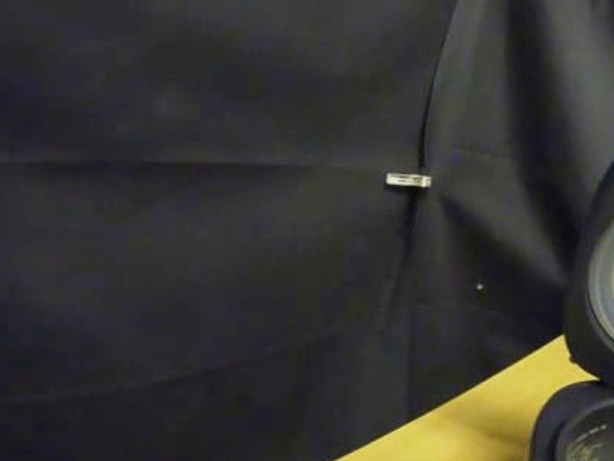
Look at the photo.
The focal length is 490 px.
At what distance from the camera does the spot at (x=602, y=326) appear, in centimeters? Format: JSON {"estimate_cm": 30.4}
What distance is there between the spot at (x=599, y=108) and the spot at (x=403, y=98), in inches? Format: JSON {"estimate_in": 15.2}
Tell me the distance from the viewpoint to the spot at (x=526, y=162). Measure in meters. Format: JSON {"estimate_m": 0.871}
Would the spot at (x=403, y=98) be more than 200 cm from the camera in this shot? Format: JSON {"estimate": false}
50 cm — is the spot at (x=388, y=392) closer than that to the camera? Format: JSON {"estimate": false}
